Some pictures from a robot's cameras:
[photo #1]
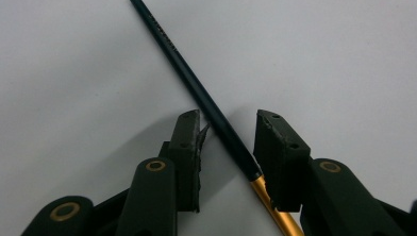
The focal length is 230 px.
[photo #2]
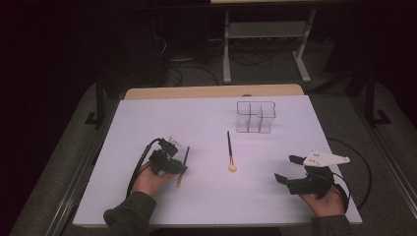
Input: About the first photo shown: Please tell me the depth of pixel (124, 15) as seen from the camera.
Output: around 11.9 centimetres
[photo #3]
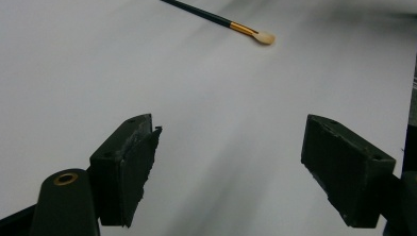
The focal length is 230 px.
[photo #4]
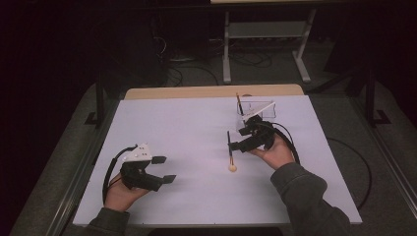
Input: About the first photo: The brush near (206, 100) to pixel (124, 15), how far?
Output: around 6.3 centimetres
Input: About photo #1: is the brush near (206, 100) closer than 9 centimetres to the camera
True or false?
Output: false
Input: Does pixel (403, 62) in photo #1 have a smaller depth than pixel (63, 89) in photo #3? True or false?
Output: true
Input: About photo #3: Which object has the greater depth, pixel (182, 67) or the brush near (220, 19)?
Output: the brush near (220, 19)
